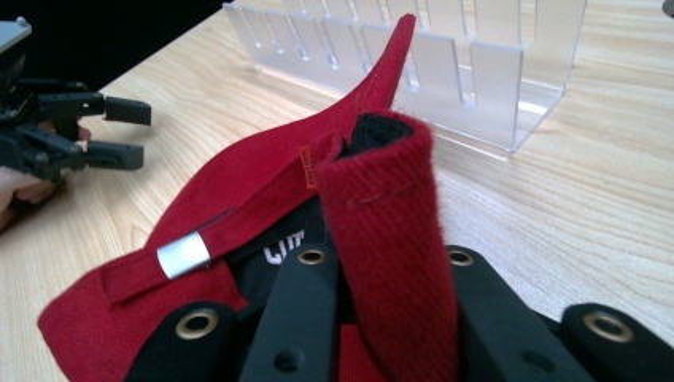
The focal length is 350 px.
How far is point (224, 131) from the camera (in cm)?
31.4
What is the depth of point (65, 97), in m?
0.273
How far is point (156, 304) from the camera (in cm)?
18.7
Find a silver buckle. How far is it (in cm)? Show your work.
Position in the image: (183, 255)
Endpoints: (161, 266), (204, 245)
Apparent size = √((204 - 161)² + (266 - 245)²) = 48 px
Real size ≈ 2.6 cm
Distance = focal length · real size / apparent size = 350 · 2.6 / 48 = 19.0 cm
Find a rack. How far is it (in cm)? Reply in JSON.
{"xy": [444, 64], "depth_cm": 18.9}
